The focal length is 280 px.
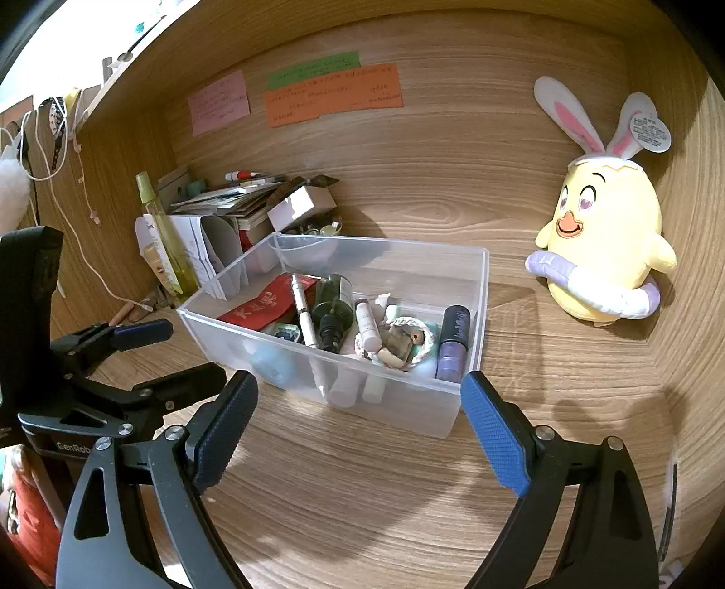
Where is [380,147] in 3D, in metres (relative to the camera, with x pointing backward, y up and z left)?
(-0.338, 0.207, -0.031)

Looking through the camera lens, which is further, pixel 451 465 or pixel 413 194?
pixel 413 194

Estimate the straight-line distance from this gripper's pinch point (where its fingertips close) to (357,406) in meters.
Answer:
0.08

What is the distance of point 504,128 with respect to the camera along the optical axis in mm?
262

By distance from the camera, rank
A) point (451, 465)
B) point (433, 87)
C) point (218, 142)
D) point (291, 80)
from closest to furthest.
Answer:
point (451, 465) → point (433, 87) → point (291, 80) → point (218, 142)

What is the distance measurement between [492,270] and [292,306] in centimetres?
26.0

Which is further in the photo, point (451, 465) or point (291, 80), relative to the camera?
point (291, 80)

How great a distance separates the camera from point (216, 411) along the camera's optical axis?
74 millimetres

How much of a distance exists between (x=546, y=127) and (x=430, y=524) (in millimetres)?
415

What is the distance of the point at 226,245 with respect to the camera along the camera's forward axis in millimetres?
353

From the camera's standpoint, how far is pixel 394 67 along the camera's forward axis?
25.9 centimetres

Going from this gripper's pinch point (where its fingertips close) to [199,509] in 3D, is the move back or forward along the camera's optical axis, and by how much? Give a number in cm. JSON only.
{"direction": "back", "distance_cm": 8.7}

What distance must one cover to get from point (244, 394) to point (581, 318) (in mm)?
302

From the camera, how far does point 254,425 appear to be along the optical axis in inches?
8.35

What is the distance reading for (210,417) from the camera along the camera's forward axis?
0.233 ft

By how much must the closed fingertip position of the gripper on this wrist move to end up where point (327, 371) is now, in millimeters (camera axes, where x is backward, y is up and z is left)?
(-47, -9, 20)

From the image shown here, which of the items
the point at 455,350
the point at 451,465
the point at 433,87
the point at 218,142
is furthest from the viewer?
the point at 218,142

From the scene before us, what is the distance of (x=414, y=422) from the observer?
181mm

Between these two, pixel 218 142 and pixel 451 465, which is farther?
pixel 218 142

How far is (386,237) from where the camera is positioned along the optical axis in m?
0.42

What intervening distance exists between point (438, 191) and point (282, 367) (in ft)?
0.97

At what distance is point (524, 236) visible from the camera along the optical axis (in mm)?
336

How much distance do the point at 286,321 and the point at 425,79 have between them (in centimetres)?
33.5

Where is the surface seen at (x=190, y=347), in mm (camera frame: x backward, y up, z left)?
(-306, -59, 211)

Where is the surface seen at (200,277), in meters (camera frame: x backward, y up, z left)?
(-0.383, 0.036, 0.242)

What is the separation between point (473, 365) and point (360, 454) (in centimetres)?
10.6

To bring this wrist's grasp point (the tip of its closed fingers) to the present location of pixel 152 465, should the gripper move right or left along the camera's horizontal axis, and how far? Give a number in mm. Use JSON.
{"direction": "left", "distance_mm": 54}
